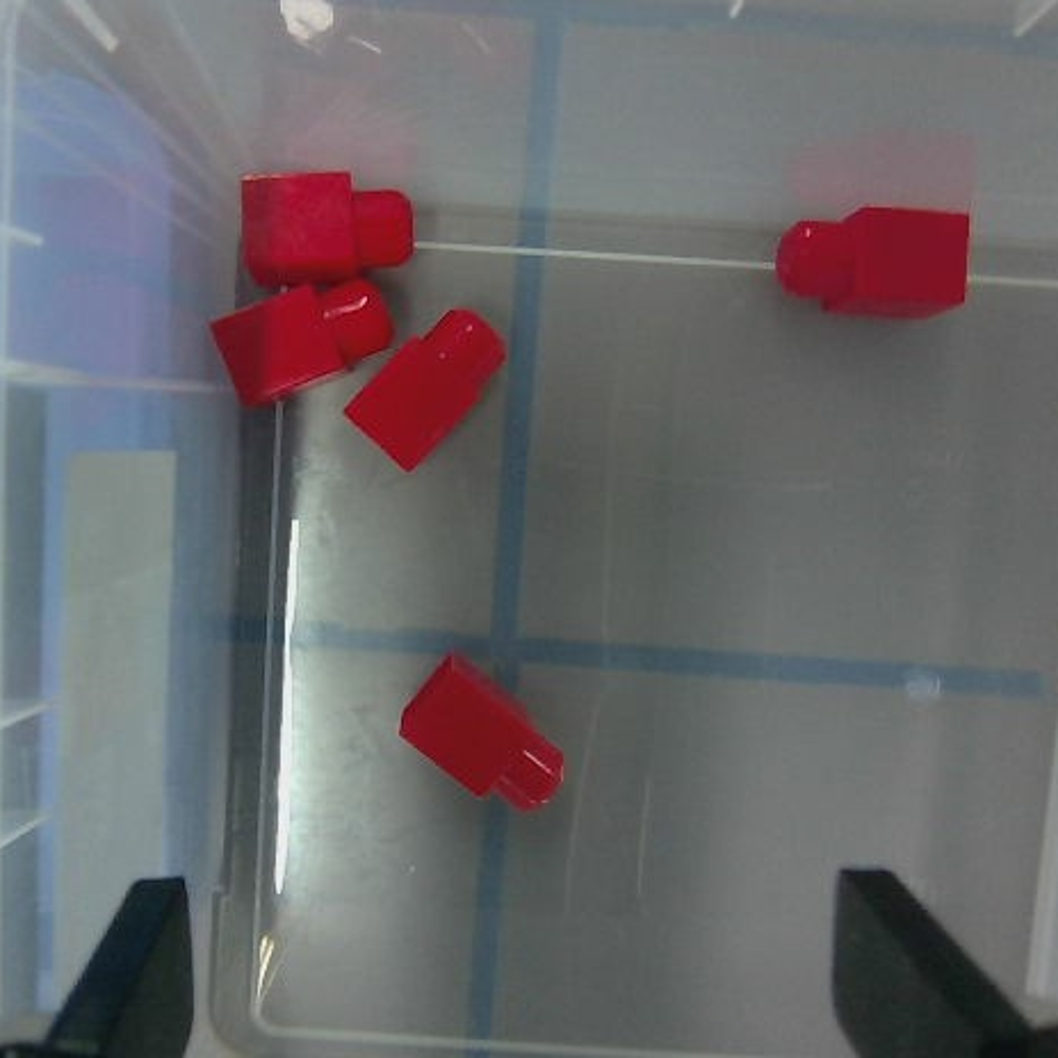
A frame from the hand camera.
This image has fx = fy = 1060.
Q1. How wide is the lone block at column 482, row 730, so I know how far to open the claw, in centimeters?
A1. 3.4 centimeters wide.

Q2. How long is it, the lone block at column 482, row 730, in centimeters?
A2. Estimated 6.0 centimeters.

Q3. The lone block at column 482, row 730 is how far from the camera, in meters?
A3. The camera is 0.370 meters from the lone block at column 482, row 730.

